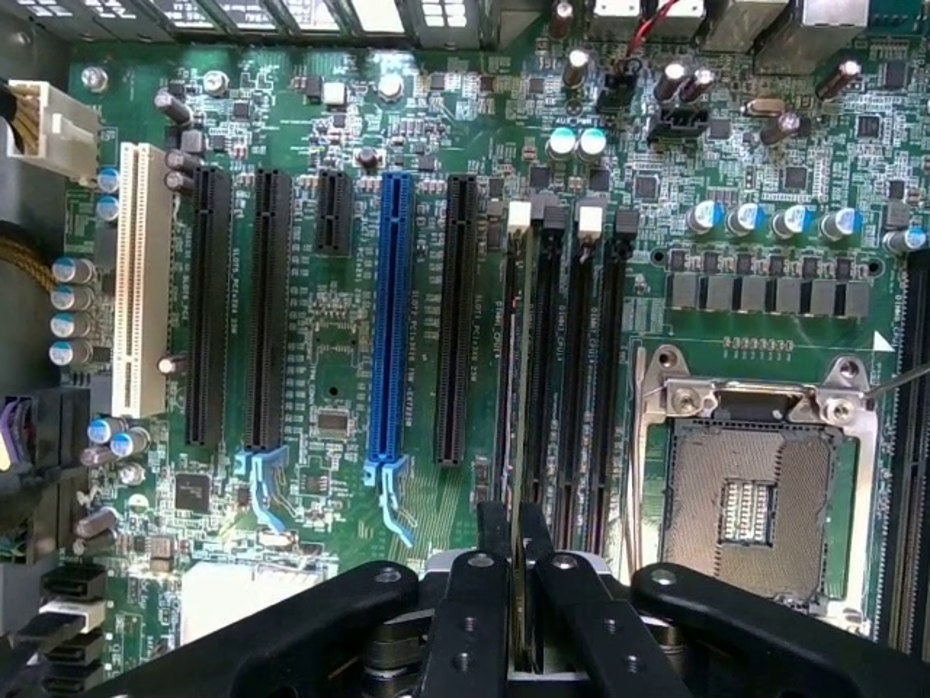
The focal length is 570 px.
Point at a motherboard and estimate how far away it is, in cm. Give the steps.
Location: (401, 290)
Edges: (53, 358), (913, 315)
Span in pixels = √((913 − 53)² + (358 − 315)²) = 861 px
Actual span ≈ 27.3 cm
Distance = focal length × actual span ÷ span in pixels = 570 × 27.3 ÷ 861 = 18.1 cm
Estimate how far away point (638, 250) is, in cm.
18.1
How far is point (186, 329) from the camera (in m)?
0.190
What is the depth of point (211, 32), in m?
0.182
